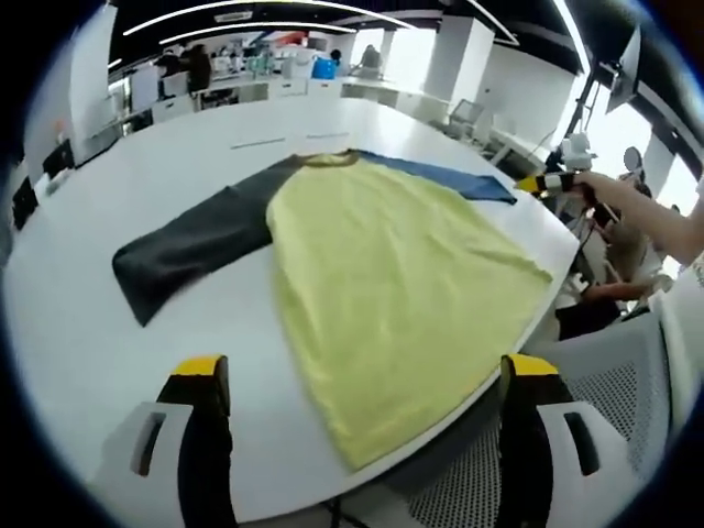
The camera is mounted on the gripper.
How far is the spot at (487, 141) from where the picture was taken (centimeters)? 206.0 centimeters
How far away does the spot at (398, 177) sit from the point where this was shot (centimeters)? 39.2 centimeters
What depth would a depth sensor at the camera report for the spot at (239, 295) (centimeters)? 19.8 centimeters
The spot at (421, 141) farther than the spot at (405, 150) by (centimeters)? 9.2 centimeters
Which one is deeper in the image, the spot at (283, 378) or the spot at (524, 136)? the spot at (524, 136)
Calculate the distance from the spot at (487, 141) to the spot at (239, 295). Give it in centimeters. 274.7 centimeters
